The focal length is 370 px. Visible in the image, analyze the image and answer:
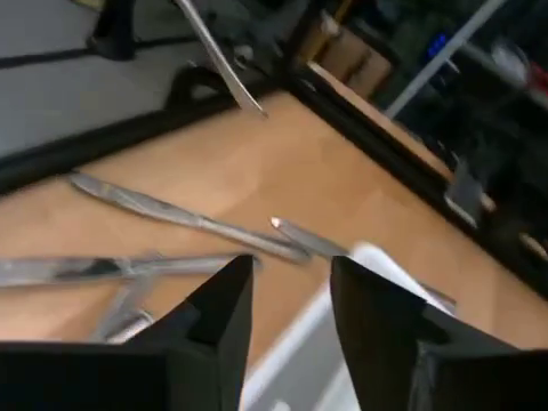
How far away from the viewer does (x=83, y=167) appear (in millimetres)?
292

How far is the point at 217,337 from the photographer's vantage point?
0.060m

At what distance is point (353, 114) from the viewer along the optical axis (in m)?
0.593

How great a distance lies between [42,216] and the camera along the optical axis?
0.247 m

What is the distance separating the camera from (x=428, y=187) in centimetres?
54.5

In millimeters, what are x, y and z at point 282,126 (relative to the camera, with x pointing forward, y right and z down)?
(496, 10, -106)

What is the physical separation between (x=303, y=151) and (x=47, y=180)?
0.300m

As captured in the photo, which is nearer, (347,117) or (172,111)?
(172,111)

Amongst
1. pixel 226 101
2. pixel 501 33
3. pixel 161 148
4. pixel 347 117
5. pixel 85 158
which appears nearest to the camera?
pixel 85 158

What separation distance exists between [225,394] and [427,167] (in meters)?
0.587

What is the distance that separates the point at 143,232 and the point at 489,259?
0.463 m

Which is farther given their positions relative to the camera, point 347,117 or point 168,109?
point 347,117

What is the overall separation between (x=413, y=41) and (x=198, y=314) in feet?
12.176

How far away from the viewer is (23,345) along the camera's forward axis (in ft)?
0.114

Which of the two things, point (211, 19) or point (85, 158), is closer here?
point (85, 158)

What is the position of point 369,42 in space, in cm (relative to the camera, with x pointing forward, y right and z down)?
(328.4, 82.3, -141.6)

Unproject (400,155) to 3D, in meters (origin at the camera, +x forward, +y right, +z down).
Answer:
(0.574, 0.189, -0.075)

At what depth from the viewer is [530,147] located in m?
0.471

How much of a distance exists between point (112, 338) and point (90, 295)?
0.107 feet

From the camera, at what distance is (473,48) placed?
76.5 centimetres

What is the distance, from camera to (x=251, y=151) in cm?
42.3

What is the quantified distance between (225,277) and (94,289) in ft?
0.600

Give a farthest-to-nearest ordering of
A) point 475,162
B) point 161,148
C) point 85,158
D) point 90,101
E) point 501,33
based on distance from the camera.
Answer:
1. point 90,101
2. point 501,33
3. point 475,162
4. point 161,148
5. point 85,158
